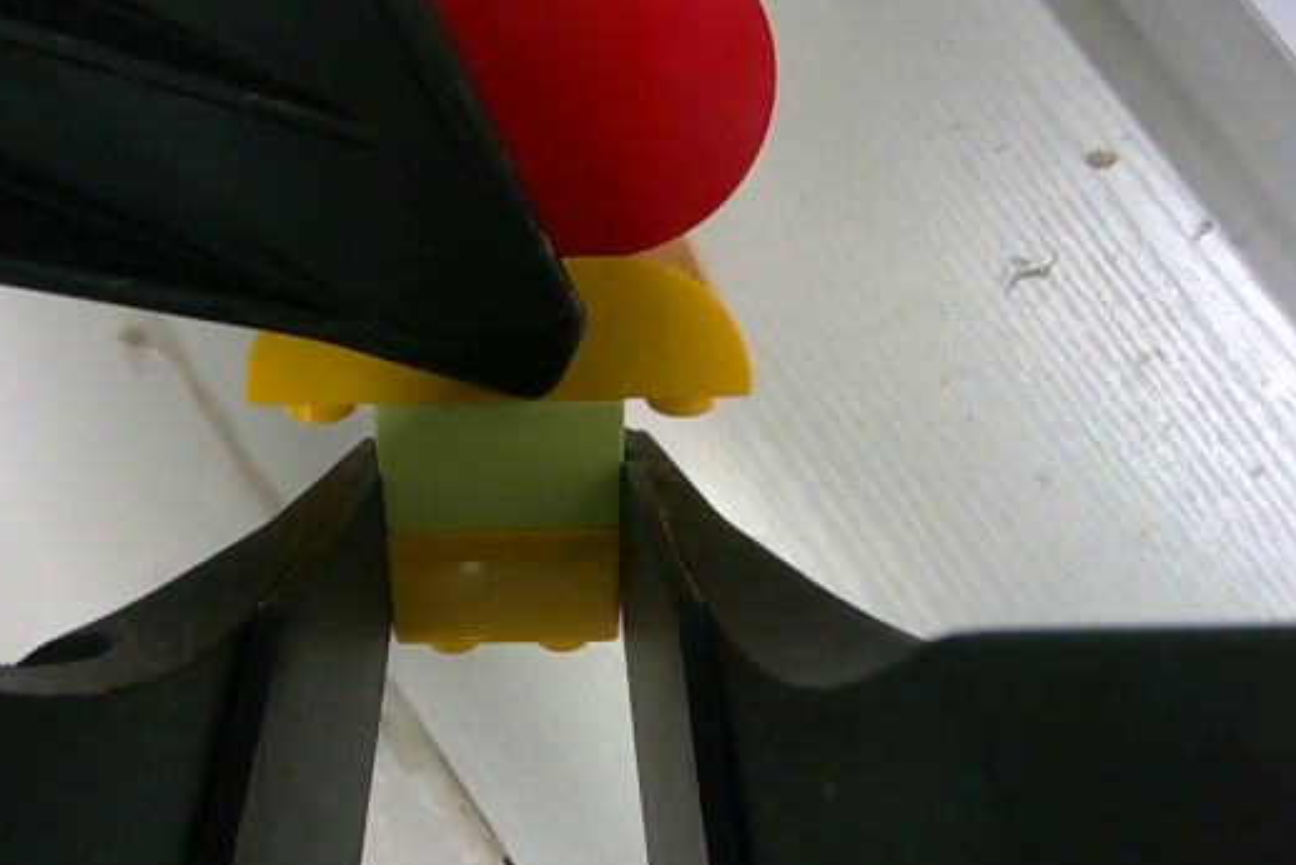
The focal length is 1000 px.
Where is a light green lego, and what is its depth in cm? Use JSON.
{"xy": [535, 465], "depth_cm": 12.9}
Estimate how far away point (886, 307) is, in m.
0.219
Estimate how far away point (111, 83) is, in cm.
9.5
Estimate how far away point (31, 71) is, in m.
0.094
